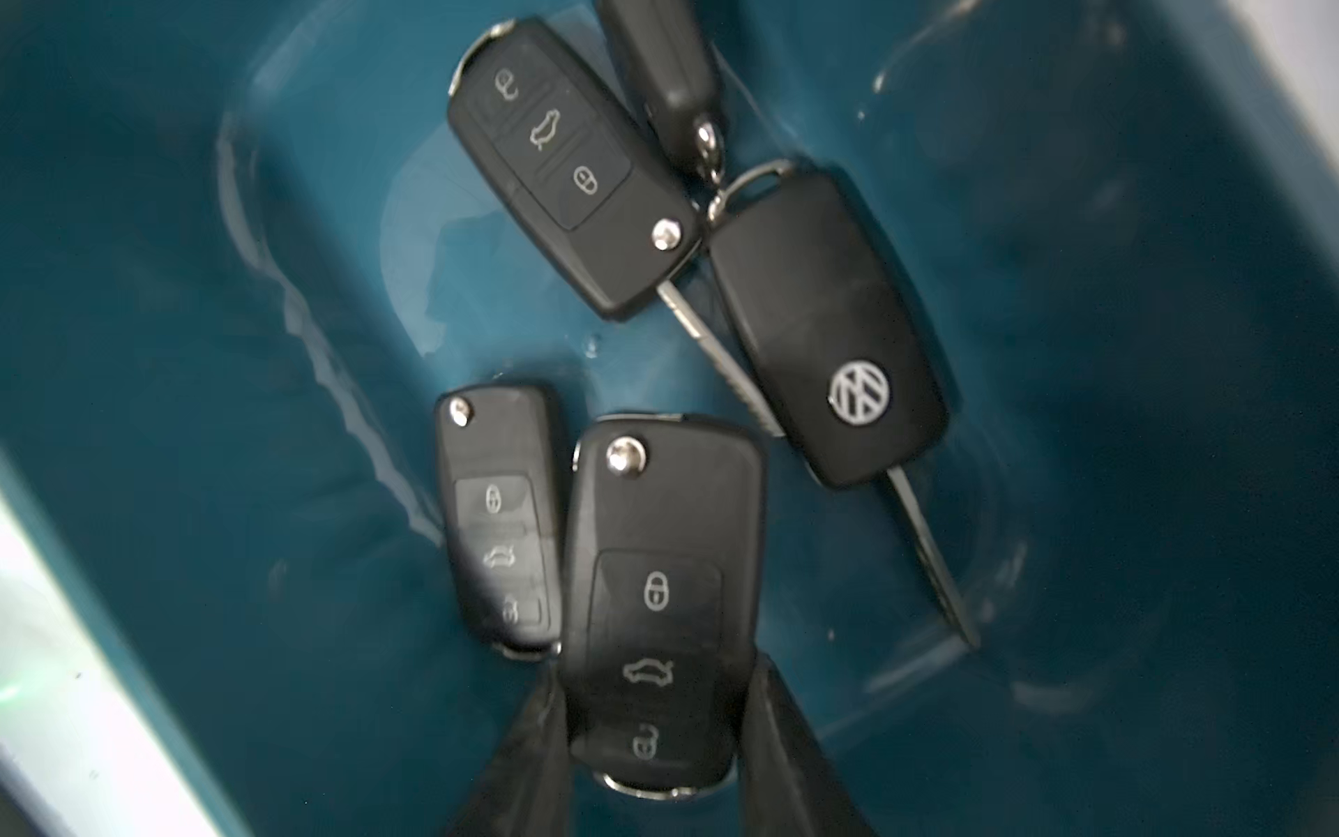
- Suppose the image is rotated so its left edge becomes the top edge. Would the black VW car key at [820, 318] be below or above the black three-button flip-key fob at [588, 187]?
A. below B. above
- A.
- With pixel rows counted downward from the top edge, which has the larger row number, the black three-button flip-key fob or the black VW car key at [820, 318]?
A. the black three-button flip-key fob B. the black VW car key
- B.
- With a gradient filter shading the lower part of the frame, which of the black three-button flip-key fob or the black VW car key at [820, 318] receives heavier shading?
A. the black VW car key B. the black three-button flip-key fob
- A.
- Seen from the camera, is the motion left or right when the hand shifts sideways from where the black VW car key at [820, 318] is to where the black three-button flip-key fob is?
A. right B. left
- B.
